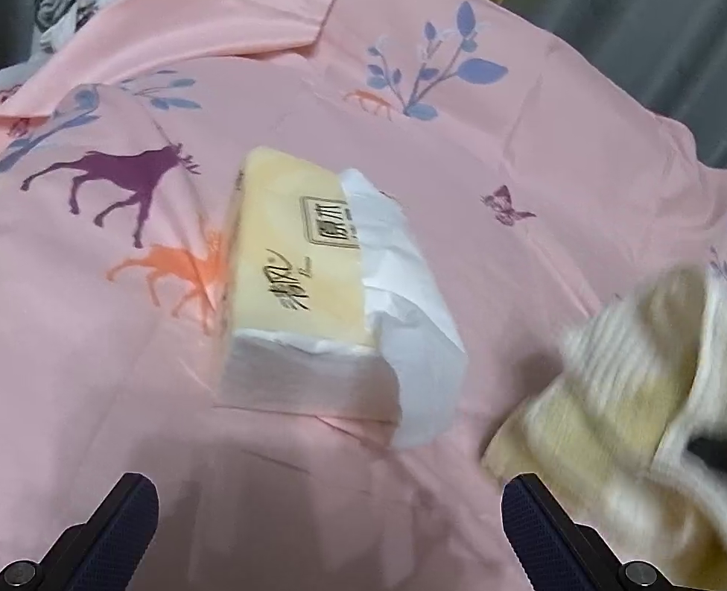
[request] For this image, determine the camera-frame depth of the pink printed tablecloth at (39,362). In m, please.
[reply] About 0.142 m.
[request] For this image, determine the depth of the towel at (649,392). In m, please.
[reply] About 0.156 m.
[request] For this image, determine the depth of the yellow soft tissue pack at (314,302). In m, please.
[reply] About 0.158 m.
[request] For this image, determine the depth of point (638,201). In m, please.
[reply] About 0.565 m.
